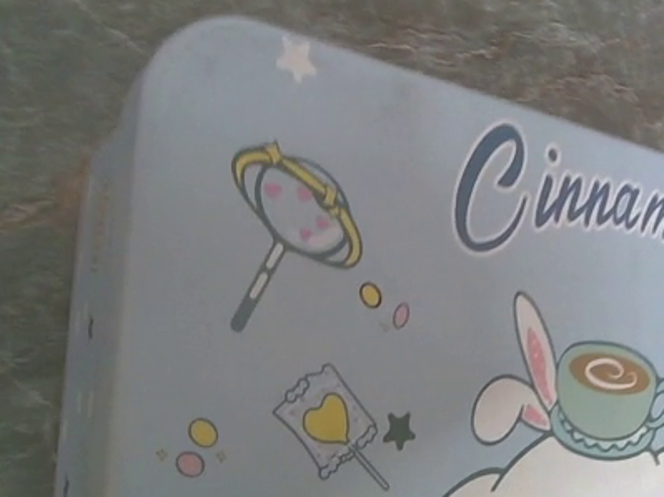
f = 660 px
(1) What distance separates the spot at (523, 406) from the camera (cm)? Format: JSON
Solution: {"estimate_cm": 11}
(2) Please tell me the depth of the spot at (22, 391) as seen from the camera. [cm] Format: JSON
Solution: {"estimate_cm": 15}
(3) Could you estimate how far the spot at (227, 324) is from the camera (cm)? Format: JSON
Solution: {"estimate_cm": 9}
